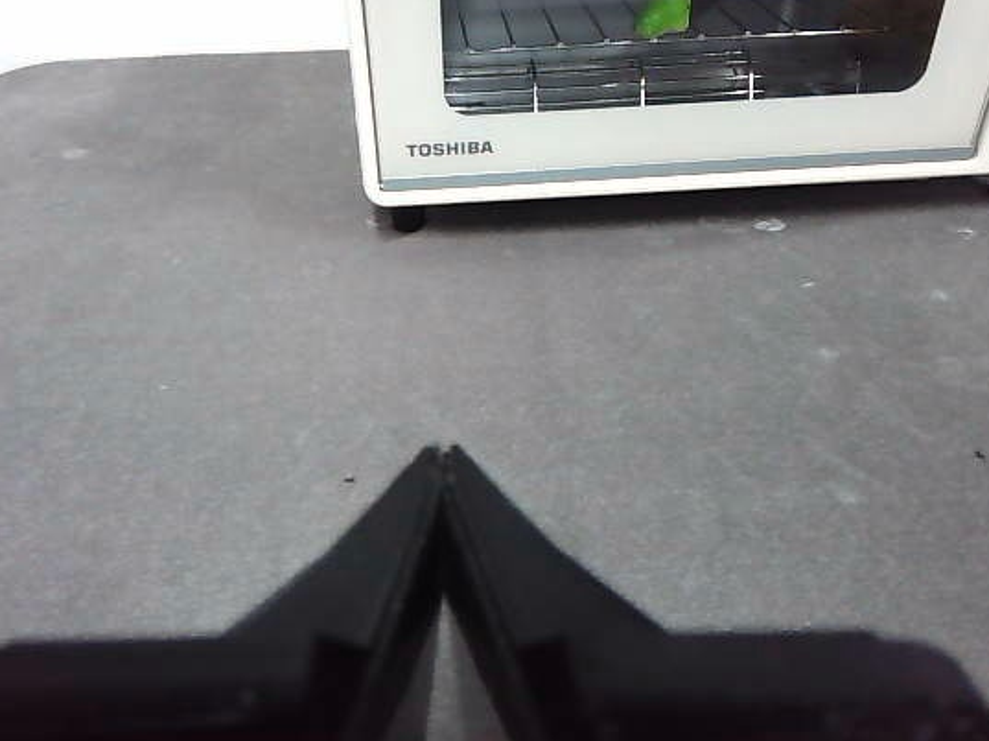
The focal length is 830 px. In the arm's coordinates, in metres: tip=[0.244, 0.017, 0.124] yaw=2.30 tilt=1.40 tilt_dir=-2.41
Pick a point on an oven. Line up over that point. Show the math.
Oven: at (669, 26)
Spot straight below the gripper: below the picture
Offset right in the picture: about 0.102 m
Offset up in the picture: about 0.297 m
Picture right, in the arm's axes = (cos(yaw), sin(yaw)) = (cos(2.30), sin(2.30)) = (-0.666, 0.746)
Picture up, in the arm's axes = (-sin(yaw), cos(yaw)) = (-0.746, -0.666)
Move = offset right * picture right + offset up * picture up = 0.102 * (-0.666, 0.746) + 0.297 * (-0.746, -0.666) = (-0.289, -0.122) m
New position = tip + move = (0.244, 0.017) + (-0.289, -0.122) = (-0.045, -0.105) m
Distance to move = sqrt((-0.289)^2 + (-0.122)^2) = 0.314 m
Lined up before moving (within 0.02 m)? 0.314 >= 0.02, so no
